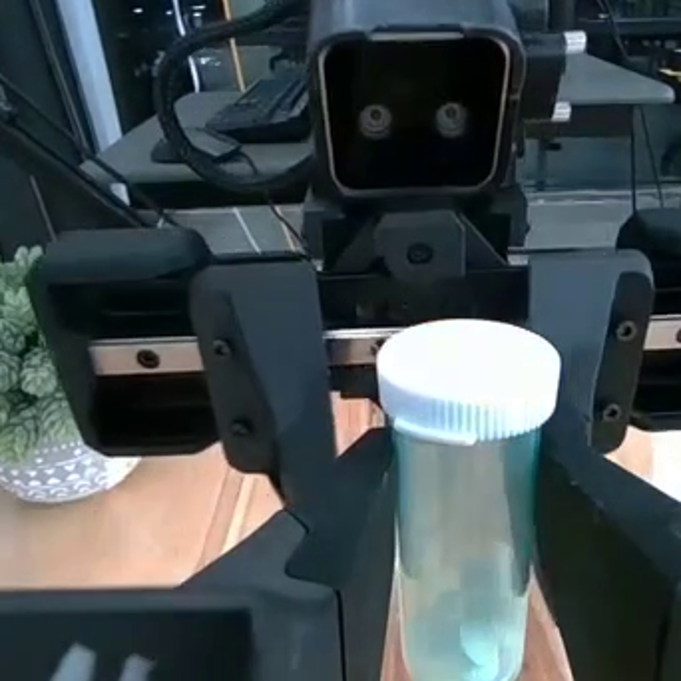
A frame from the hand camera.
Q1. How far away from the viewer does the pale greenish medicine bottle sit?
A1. In camera coordinates, the pale greenish medicine bottle has a depth of 9.6 cm.

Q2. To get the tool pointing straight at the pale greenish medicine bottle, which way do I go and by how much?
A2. The gripper is lined up with the pale greenish medicine bottle once it moves 0.2 cm to the left and 1.8 cm up.

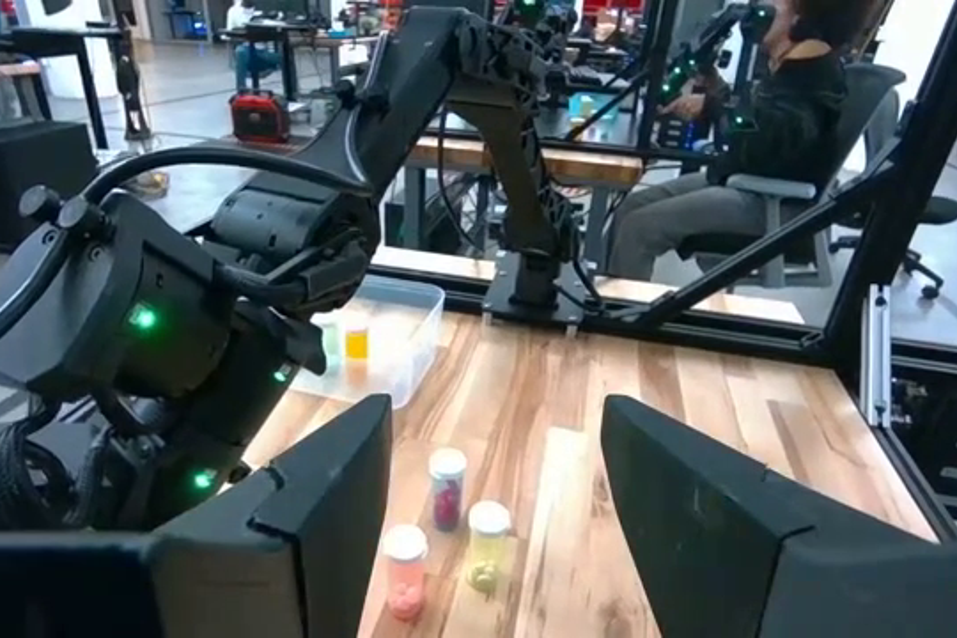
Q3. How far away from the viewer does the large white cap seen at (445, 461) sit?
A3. In camera coordinates, the large white cap seen at (445, 461) has a depth of 43.4 cm.

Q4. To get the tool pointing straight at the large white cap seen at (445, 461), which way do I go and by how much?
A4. The gripper is lined up with the large white cap seen at (445, 461) once it moves 1.9 cm to the left and 19.1 cm down.

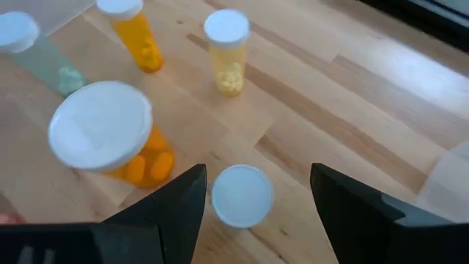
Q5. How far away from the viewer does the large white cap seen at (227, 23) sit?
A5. In camera coordinates, the large white cap seen at (227, 23) has a depth of 13.7 cm.

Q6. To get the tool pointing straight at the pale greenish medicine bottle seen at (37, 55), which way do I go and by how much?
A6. The gripper is lined up with the pale greenish medicine bottle seen at (37, 55) once it moves 13.8 cm to the left and 4.9 cm up.

